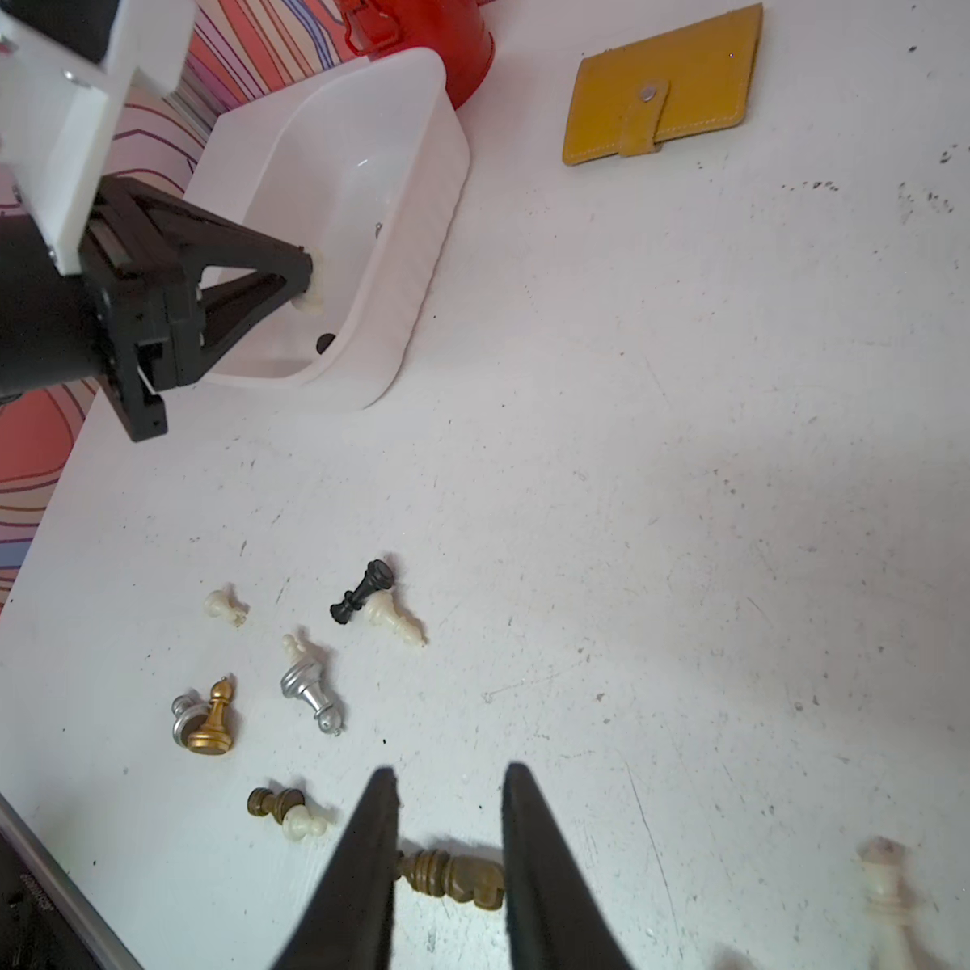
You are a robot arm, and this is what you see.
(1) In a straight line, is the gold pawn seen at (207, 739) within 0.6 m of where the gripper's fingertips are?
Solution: Yep
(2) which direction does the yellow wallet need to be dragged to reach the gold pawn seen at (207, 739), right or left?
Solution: Left
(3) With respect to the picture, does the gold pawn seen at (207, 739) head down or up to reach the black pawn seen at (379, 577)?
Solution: Up
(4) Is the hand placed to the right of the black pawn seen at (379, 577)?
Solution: Yep
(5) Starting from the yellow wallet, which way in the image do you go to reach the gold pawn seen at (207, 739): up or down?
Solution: Down
